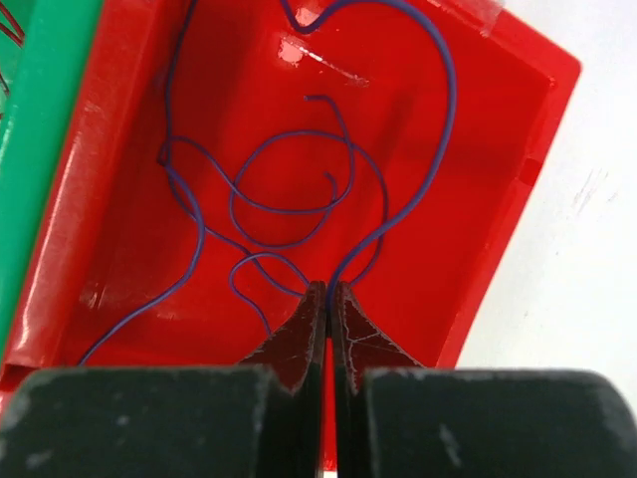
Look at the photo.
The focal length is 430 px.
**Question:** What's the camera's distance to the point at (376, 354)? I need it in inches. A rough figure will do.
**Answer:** 3

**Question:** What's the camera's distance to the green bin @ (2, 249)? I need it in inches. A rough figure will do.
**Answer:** 4

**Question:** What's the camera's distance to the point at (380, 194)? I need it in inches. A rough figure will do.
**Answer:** 8

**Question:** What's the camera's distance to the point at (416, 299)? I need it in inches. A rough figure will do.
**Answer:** 6

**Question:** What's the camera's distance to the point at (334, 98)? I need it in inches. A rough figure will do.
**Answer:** 7

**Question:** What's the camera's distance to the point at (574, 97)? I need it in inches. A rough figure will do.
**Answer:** 9

